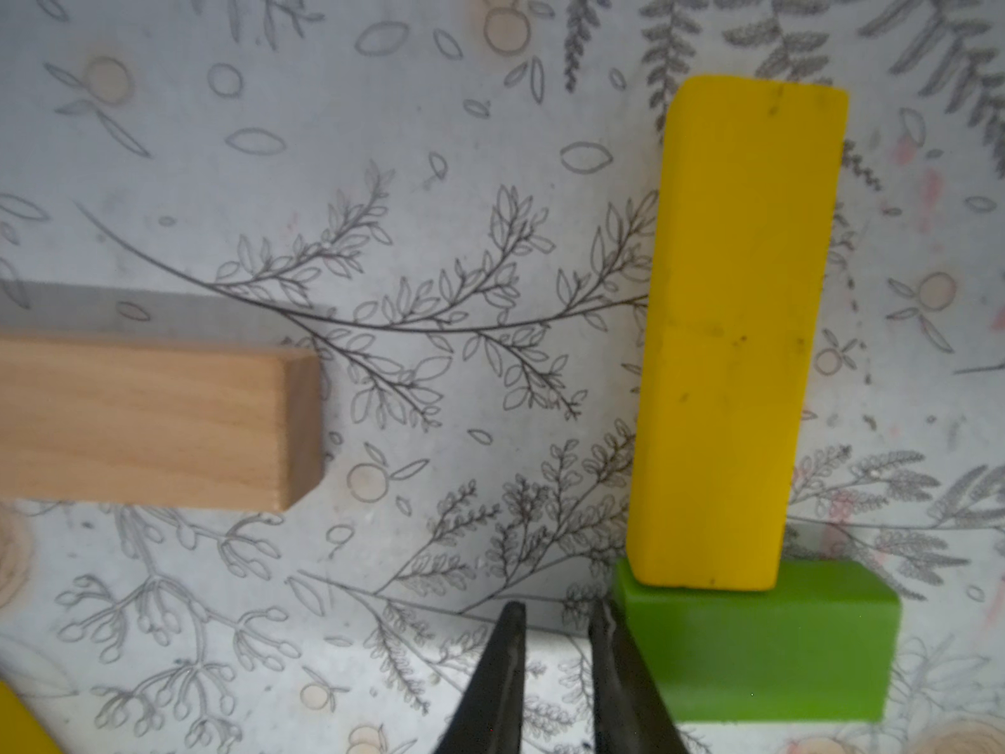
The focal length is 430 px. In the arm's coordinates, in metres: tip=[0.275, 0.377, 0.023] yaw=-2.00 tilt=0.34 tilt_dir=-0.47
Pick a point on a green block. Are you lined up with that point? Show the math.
Green block: pixel (786, 654)
Spot straight below the gripper: (560, 599)
Offset right in the picture ≈ 0.049 m
Offset up in the picture ≈ -0.003 m
Picture right, in the arm's axes = (cos(yaw), sin(yaw)) = (cos(-2.00), sin(-2.00)) = (-0.416, -0.909)
Picture up, in the arm's axes = (-sin(yaw), cos(yaw)) = (0.909, -0.416)
Move = offset right × picture right + offset up × picture up = 0.049 × (-0.416, -0.909) + (-0.003) × (0.909, -0.416) = (-0.023, -0.043) m
Goal = tip + move = (0.275, 0.377) + (-0.023, -0.043) = (0.252, 0.334) m
Length of the move = √((-0.023)² + (-0.043)²) = 0.049 m
Lined up (within 0.02 m)? 0.049 ≥ 0.02, so no
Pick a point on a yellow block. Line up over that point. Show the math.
Yellow block: pixel (752, 136)
Spot straight below the gripper: (560, 599)
Offset right in the picture ≈ 0.033 m
Offset up in the picture ≈ 0.093 m
Picture right, in the arm's axes = (cos(yaw), sin(yaw)) = (cos(-2.00), sin(-2.00)) = (-0.416, -0.909)
Picture up, in the arm's axes = (-sin(yaw), cos(yaw)) = (0.909, -0.416)
Move = offset right × picture right + offset up × picture up = 0.033 × (-0.416, -0.909) + 0.093 × (0.909, -0.416) = (0.071, -0.069) m
Goal = tip + move = (0.275, 0.377) + (0.071, -0.069) = (0.346, 0.308) m
Length of the move = √(0.071² + (-0.069)²) = 0.099 m
Lined up to begin with (within 0.02 m)? 0.099 ≥ 0.02, so no
